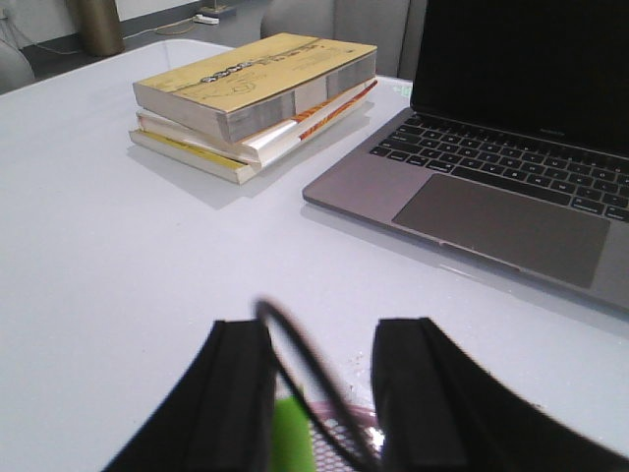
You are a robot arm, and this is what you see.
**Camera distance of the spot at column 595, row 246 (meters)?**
I'd estimate 0.338 m.

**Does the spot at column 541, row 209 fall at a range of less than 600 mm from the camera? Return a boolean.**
true

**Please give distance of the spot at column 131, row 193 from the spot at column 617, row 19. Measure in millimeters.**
Looks like 442 mm.

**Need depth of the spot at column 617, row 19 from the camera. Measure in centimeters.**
The camera is 40.8 cm from the spot at column 617, row 19.

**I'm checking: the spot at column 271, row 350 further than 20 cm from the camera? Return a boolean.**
false

